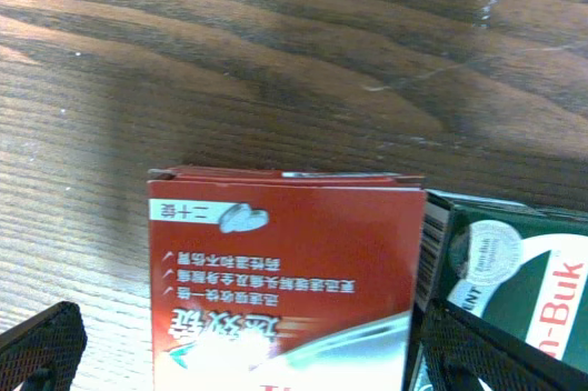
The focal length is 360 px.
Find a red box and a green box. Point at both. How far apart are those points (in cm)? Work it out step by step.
Red box: pixel (283, 248), depth ≈ 9.3 cm
Green box: pixel (509, 251), depth ≈ 9.9 cm
Offset in the image plane ≈ 6.3 cm
Depth offset = 9.9 - 9.3 = 0.6 cm
Total distance = sqrt(offset in the image plane^2 + depth offset^2) = sqrt(6.3^2 + 0.6^2) = 6.3 cm
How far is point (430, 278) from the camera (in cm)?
10.7
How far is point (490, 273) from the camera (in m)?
0.100
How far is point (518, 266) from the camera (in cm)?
9.8
